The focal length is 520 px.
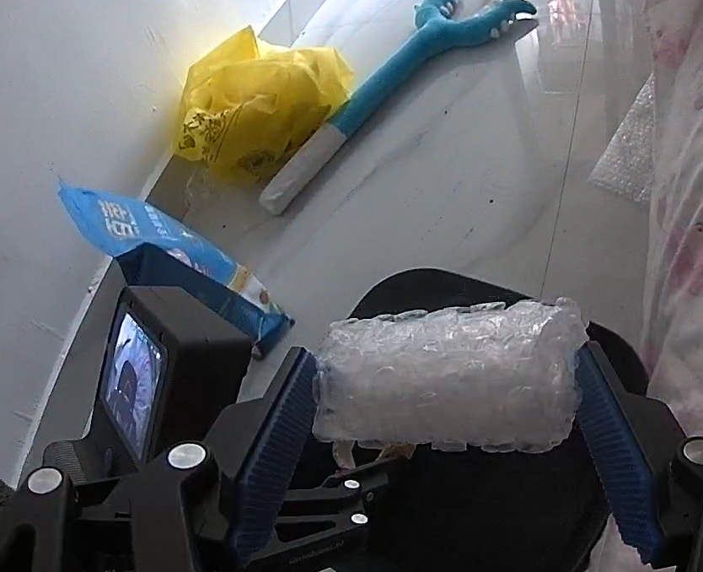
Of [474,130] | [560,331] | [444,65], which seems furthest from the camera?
[444,65]

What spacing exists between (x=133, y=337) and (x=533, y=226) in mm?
598

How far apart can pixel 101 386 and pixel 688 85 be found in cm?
35.6

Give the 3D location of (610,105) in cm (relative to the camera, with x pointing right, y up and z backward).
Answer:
(40.8, 28.2, -71.2)

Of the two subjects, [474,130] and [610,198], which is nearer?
[610,198]

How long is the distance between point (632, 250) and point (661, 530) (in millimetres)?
627

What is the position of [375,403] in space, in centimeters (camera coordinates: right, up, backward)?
(0.5, -2.9, -12.6)

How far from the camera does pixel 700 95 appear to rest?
0.742 feet

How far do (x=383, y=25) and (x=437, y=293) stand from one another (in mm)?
901

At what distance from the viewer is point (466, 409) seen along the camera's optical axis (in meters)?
0.113

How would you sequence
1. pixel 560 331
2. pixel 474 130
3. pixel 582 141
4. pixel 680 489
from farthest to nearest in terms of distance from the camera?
pixel 474 130
pixel 582 141
pixel 560 331
pixel 680 489

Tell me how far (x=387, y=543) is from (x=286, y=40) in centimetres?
114.3

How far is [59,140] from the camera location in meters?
0.747

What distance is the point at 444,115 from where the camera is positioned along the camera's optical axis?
843 mm

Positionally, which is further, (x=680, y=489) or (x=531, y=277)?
(x=531, y=277)

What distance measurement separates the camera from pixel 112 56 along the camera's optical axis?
2.584 feet

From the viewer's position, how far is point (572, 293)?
0.608 metres

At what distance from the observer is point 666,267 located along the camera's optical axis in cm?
23.9

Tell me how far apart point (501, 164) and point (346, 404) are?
27.28 inches

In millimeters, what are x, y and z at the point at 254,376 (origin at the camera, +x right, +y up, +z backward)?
(-145, -135, -751)

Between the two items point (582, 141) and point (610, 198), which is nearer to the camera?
point (610, 198)

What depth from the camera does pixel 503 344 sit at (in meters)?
0.115

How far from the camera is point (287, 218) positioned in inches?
34.41
